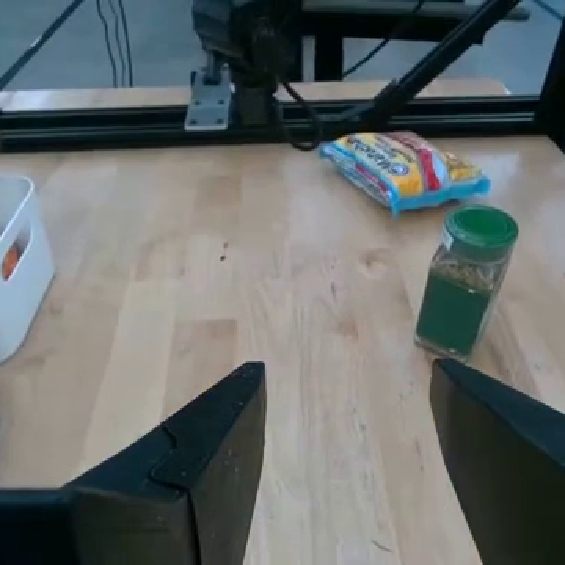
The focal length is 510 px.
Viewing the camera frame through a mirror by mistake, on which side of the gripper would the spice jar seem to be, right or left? Left
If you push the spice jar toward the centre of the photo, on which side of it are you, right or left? Right
